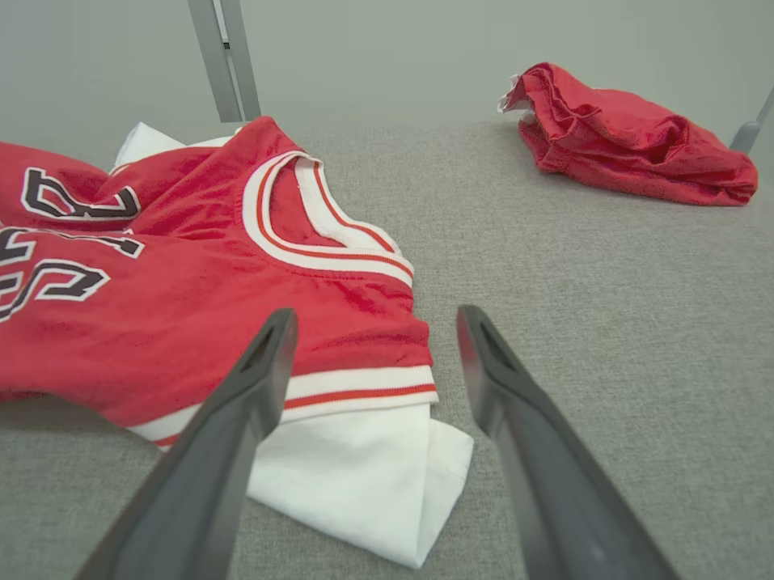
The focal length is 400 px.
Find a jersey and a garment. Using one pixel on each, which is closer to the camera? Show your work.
Jersey: at (50, 277), depth ≈ 17.3 cm
Garment: at (604, 137), depth ≈ 26.7 cm
Comparison: 17.3 < 26.7
Answer: jersey
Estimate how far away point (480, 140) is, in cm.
35.9
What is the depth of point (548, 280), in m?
0.220
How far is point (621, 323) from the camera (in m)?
0.199
